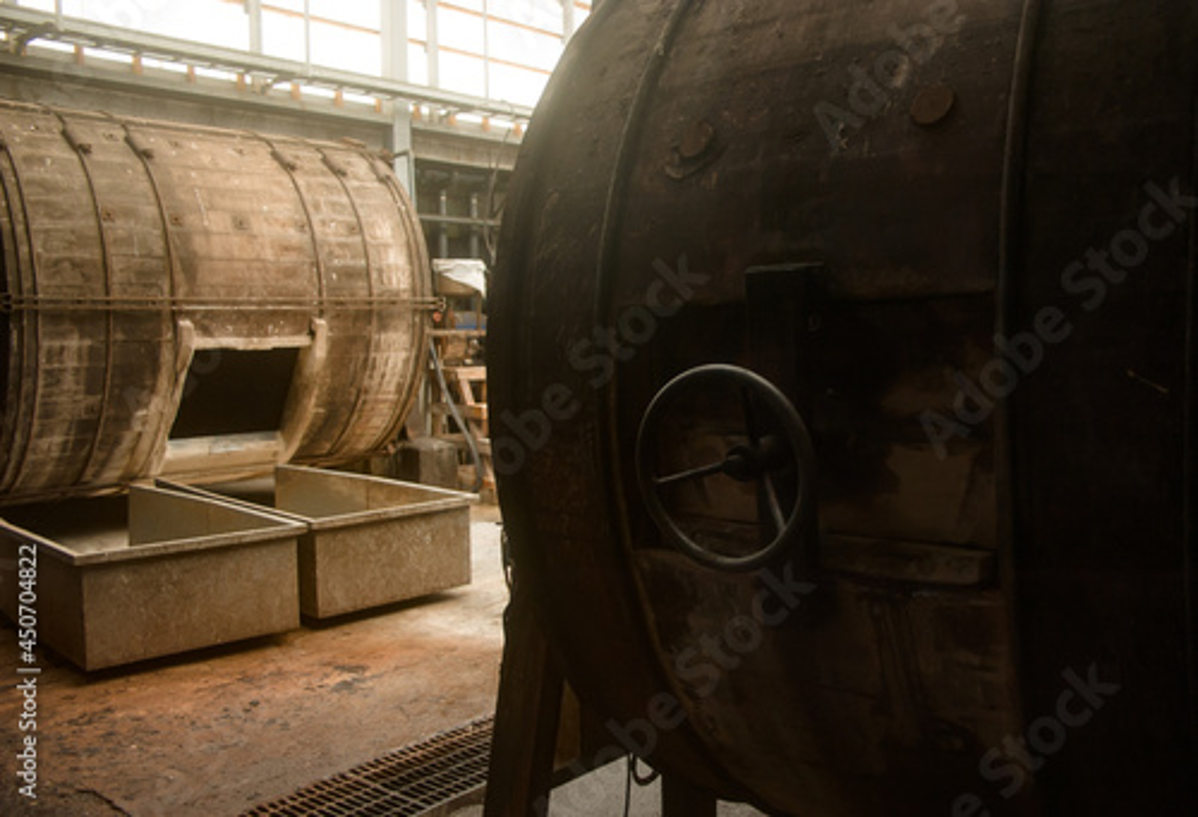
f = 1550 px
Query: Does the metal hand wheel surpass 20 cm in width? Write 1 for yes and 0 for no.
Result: 1
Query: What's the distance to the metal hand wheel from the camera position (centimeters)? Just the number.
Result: 361
